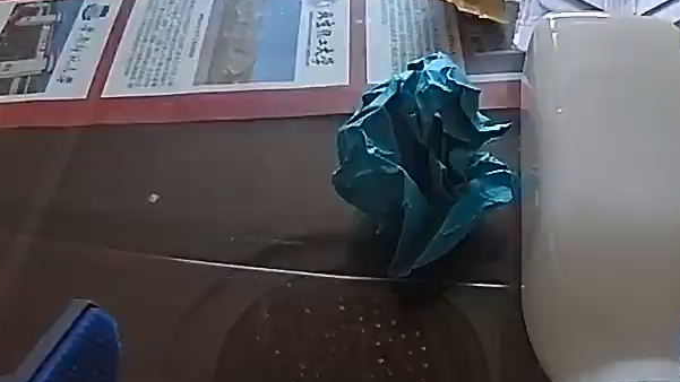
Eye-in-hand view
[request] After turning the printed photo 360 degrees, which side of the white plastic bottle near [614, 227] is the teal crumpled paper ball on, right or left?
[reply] left
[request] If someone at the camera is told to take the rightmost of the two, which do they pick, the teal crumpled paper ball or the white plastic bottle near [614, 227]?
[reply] the white plastic bottle
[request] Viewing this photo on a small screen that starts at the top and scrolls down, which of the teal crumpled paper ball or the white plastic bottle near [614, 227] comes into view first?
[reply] the teal crumpled paper ball
